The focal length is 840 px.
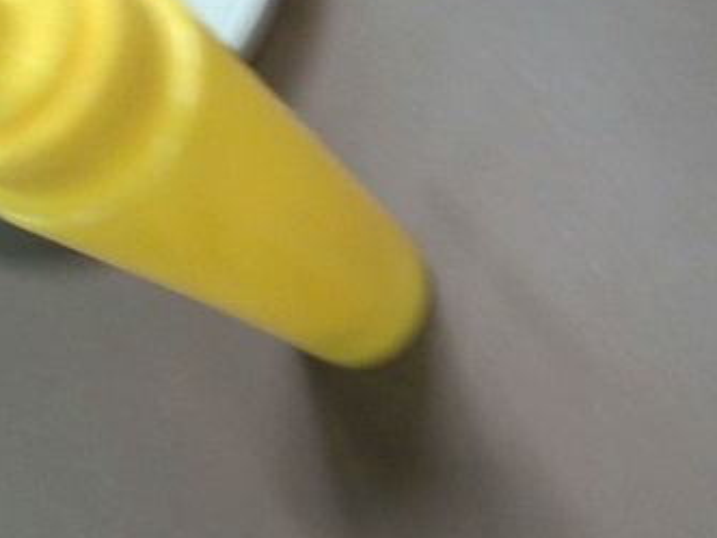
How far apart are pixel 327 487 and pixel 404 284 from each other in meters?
0.066

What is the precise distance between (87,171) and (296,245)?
0.061 m

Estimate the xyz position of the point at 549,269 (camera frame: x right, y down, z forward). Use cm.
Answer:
(5.7, 0.0, 24.4)

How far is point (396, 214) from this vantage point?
0.881 feet

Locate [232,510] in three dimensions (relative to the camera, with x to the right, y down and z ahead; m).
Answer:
(-0.039, 0.075, 0.259)

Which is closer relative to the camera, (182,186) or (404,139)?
(182,186)

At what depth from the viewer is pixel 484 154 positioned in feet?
0.863

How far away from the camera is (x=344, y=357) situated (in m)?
0.251

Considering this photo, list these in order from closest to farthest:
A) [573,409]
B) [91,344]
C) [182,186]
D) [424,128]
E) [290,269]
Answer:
[182,186], [290,269], [573,409], [424,128], [91,344]

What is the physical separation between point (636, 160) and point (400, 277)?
0.078 meters

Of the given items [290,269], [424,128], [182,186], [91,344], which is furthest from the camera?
[91,344]

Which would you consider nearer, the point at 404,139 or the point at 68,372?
the point at 404,139

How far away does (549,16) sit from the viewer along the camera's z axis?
0.269 m

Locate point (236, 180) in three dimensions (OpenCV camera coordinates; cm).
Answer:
(-2.2, -1.6, 15.8)

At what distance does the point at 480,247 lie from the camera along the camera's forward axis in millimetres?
254

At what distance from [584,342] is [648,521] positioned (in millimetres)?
52

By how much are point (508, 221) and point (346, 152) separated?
0.062 metres

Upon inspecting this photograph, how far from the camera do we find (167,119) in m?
0.139

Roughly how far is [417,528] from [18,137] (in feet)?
0.518

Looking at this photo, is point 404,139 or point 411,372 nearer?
point 411,372

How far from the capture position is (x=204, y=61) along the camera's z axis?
0.478ft

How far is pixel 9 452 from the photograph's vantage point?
29.7cm

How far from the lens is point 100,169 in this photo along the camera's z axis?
5.34 inches
